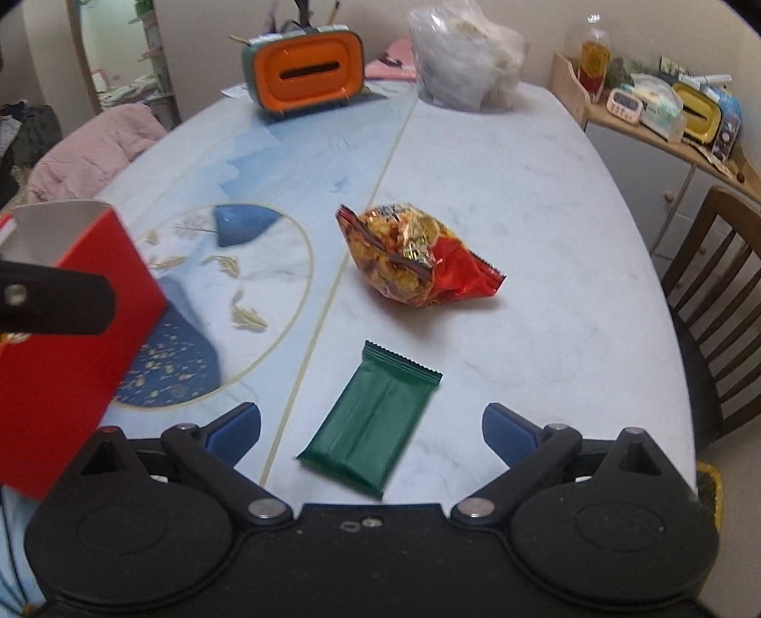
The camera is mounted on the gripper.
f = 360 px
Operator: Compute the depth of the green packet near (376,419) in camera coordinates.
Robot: ~19.6 cm
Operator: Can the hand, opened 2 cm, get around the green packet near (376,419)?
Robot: no
